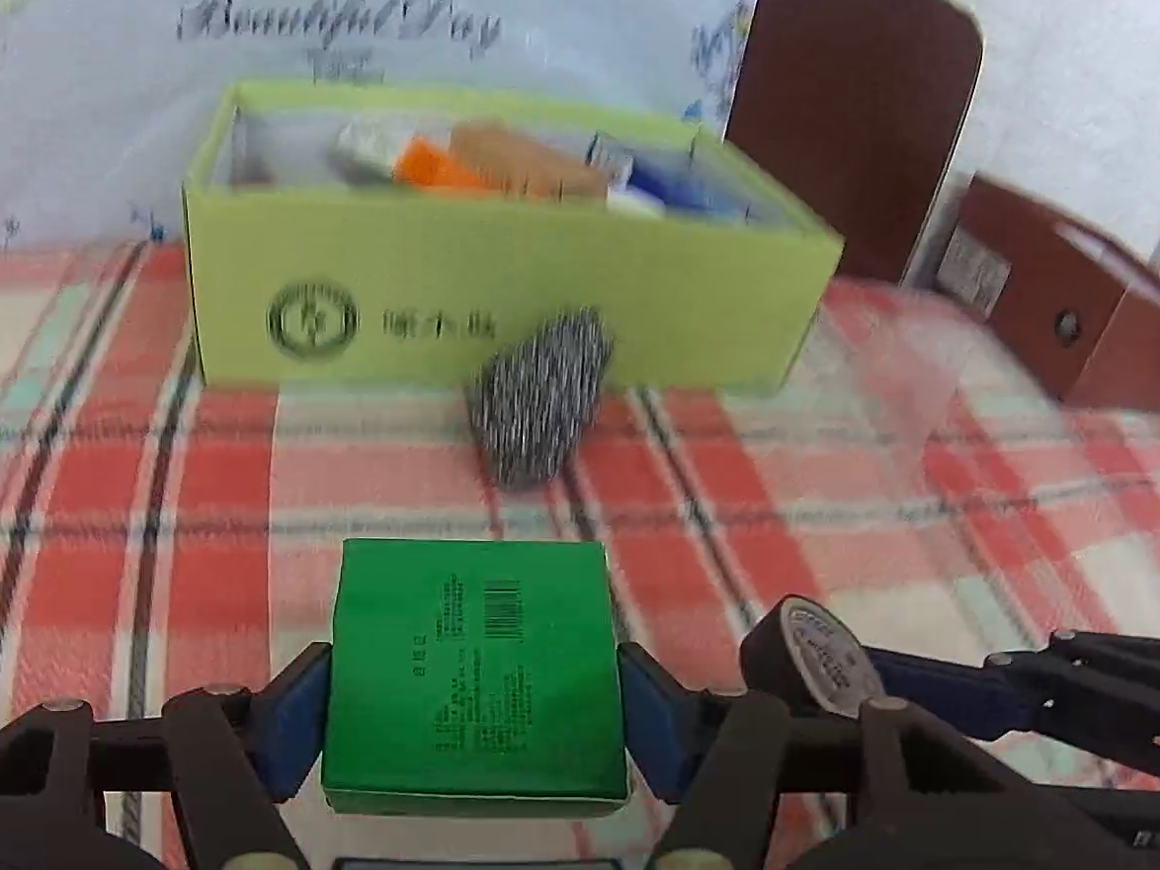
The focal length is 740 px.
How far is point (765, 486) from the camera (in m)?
0.30
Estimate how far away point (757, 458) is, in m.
0.31
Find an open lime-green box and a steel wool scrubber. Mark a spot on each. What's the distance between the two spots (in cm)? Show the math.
Open lime-green box: at (485, 303), depth: about 28.1 cm
Steel wool scrubber: at (540, 397), depth: about 26.3 cm
Offset in the image plane: about 4.4 cm
Depth offset = 28.1 - 26.3 = 1.8 cm
Straight-line distance = sqrt(offset in the image plane^2 + depth offset^2) = sqrt(4.4^2 + 1.8^2) = 4.8 cm
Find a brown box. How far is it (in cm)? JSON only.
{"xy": [1079, 303], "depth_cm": 38.2}
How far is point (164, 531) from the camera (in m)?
0.23
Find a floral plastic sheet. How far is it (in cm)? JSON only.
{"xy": [338, 28], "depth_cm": 32.7}
